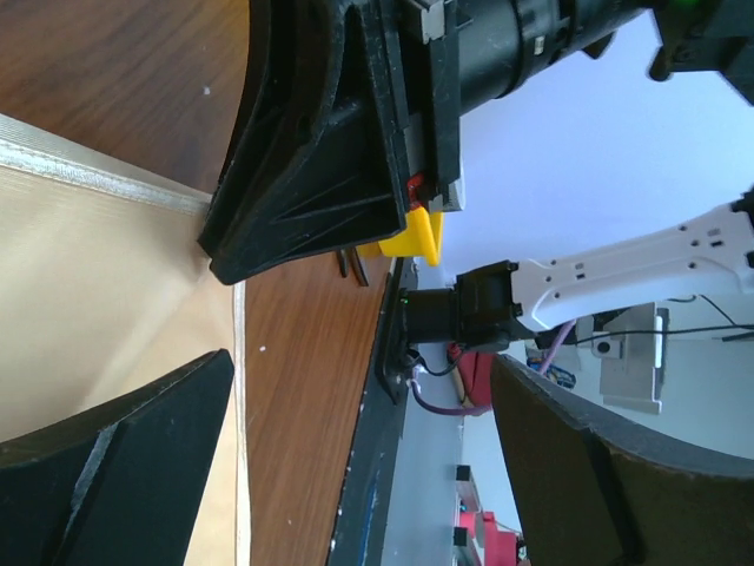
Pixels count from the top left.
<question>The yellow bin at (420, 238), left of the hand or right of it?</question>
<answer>right</answer>
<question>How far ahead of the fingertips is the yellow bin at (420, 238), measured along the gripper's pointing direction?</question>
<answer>about 27.0 cm</answer>
